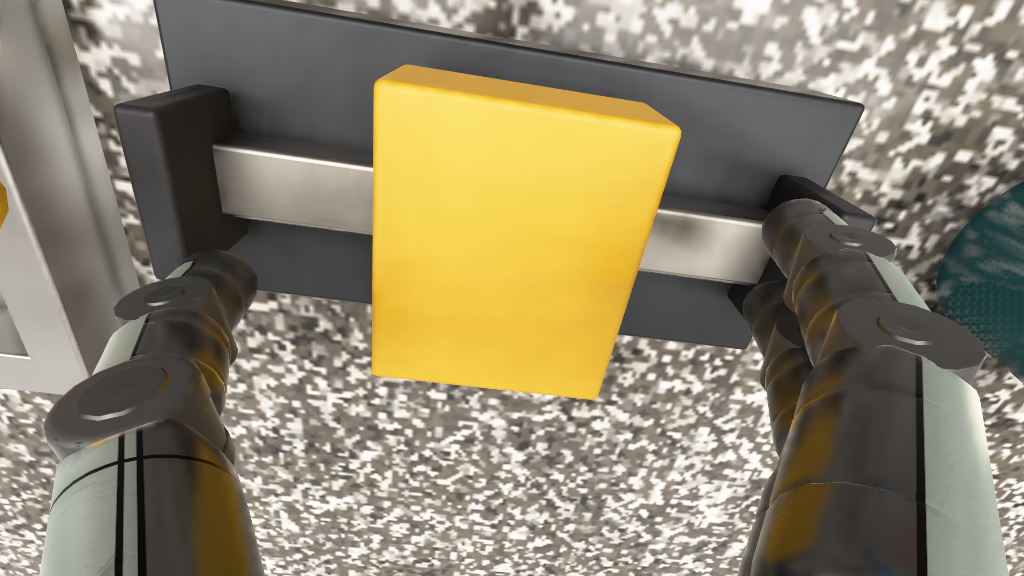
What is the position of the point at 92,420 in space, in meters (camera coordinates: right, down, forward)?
(-0.061, 0.019, 0.070)

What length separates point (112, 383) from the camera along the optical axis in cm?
7.6

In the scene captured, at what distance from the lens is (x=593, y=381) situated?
0.478 feet

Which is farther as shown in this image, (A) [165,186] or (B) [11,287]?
(B) [11,287]

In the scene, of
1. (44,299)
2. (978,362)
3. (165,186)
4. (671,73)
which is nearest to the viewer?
(978,362)

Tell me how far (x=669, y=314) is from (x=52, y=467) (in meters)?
0.358

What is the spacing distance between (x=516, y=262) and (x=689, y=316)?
0.100 meters

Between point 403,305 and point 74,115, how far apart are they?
16.4 cm

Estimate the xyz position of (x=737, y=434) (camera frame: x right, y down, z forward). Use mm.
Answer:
(128, 83, 273)

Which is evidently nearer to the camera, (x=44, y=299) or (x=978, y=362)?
(x=978, y=362)

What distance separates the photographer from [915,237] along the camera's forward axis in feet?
0.696

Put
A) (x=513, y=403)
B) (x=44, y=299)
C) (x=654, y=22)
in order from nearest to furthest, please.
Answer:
(x=654, y=22)
(x=44, y=299)
(x=513, y=403)

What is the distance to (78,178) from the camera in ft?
0.635

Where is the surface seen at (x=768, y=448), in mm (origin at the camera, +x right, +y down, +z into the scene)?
(148, 93, 279)

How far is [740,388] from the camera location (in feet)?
0.839

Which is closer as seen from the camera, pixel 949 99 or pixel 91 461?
pixel 91 461

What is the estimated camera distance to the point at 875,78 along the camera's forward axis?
0.180m

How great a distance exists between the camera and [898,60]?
17.7 centimetres

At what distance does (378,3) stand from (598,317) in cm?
13.2

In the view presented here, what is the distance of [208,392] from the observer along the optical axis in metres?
0.082

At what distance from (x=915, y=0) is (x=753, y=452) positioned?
0.226 metres

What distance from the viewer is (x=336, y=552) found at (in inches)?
12.90

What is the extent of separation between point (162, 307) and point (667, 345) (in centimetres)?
20.8
